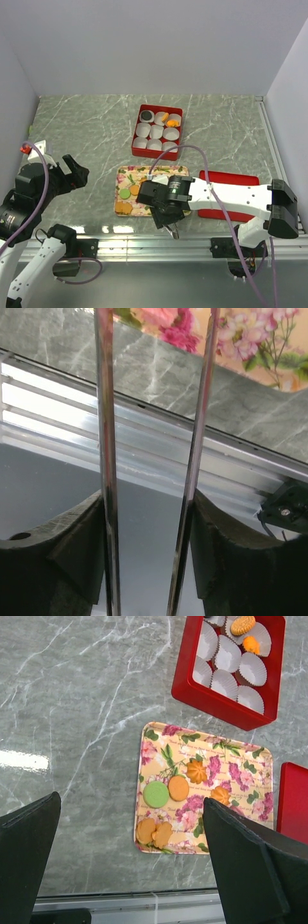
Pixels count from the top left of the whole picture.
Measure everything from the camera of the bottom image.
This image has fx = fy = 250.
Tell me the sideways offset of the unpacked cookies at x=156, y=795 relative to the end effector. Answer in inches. 1.2in to the right or so.
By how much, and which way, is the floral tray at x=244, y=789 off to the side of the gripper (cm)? Probably 20.8cm to the right.
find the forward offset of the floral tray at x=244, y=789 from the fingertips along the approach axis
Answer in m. Approximately 0.209m.
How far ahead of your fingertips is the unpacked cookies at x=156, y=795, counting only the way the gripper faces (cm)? Still 15.1cm.
